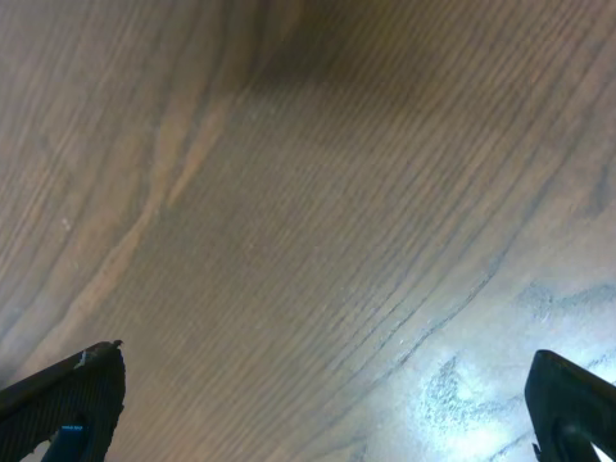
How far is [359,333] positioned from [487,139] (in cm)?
12.3

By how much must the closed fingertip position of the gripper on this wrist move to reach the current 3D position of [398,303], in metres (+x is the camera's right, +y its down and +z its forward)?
(0.047, 0.005, 0.131)

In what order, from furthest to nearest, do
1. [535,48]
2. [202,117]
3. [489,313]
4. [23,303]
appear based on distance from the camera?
[23,303] → [202,117] → [489,313] → [535,48]

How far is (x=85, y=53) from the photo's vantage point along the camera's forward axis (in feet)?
0.86

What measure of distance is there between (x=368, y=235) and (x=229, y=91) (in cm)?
11.4

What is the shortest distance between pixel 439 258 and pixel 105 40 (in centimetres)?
23.8

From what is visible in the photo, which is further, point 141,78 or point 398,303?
point 141,78

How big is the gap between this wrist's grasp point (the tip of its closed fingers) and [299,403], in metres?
0.17

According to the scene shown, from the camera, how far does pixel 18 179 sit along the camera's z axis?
29.2 centimetres

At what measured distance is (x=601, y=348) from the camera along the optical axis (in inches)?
7.84

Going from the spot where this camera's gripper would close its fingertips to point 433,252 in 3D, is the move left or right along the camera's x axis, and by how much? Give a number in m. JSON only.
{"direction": "right", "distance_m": 0.063}

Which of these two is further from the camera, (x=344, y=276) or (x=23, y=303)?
(x=23, y=303)

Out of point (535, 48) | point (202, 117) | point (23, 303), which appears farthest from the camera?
point (23, 303)

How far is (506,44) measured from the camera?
0.19 meters

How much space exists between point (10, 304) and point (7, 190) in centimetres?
8.4

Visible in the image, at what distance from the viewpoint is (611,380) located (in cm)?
20.0

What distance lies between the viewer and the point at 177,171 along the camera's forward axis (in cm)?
25.5

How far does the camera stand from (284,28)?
0.735 feet

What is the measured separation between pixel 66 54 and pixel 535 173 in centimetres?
28.7

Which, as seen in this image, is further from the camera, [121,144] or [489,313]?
[121,144]

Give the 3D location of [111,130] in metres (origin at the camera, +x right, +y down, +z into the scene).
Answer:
(-0.124, -0.064, 0.265)

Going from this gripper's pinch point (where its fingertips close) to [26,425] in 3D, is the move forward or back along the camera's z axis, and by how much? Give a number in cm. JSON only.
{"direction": "back", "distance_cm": 2.5}

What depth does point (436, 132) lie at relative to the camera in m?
0.21

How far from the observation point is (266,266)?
0.806ft

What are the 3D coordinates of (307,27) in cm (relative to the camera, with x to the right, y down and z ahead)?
(0.0, -10.8, 22.1)

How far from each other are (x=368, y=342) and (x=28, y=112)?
26.8 cm

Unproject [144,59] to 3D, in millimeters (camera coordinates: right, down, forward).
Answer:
(-98, -103, 252)
